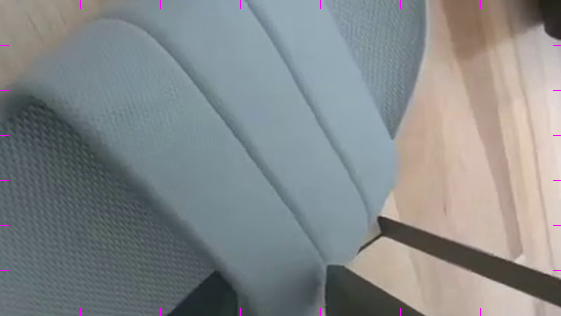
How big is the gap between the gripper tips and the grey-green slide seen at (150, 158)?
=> About 43 mm.
